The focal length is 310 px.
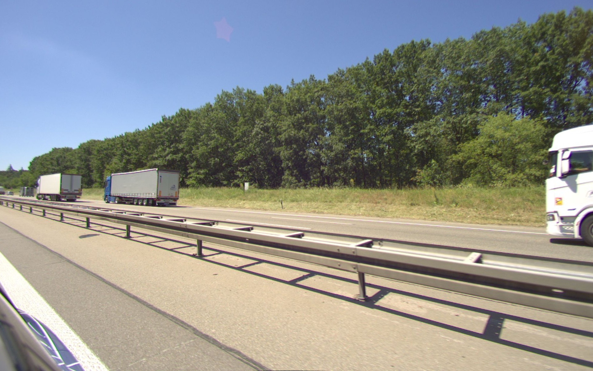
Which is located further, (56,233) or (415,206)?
(415,206)

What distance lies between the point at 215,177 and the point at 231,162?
4.78m

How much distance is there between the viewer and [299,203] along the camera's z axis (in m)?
31.3

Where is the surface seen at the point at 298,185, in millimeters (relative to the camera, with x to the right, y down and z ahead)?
(1000, 240, 46807)

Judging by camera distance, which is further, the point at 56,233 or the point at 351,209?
the point at 351,209

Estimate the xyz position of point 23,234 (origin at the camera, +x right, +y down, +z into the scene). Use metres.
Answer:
(-9.13, 1.66, 10.48)

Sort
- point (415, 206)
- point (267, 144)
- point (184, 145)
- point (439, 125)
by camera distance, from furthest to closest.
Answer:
point (184, 145)
point (267, 144)
point (439, 125)
point (415, 206)

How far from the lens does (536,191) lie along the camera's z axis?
2011 cm

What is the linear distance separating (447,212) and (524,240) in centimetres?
1086

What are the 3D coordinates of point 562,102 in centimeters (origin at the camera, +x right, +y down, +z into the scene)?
(2428, -715, 2760)

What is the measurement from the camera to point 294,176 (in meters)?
51.0

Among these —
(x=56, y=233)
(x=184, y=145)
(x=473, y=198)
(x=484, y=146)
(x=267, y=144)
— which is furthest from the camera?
(x=184, y=145)

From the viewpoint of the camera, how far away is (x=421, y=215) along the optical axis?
2206cm

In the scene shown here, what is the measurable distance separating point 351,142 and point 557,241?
33.6 metres

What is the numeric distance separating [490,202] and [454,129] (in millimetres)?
16389

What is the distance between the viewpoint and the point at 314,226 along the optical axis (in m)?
15.0

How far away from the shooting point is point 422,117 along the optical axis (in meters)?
37.2

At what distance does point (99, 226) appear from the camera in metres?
12.8

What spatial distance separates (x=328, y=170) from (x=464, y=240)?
111 ft

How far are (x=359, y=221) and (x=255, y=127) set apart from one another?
1540 inches

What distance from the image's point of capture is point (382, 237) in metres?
10.9

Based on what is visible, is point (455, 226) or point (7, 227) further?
point (455, 226)

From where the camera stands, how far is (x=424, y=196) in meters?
24.4
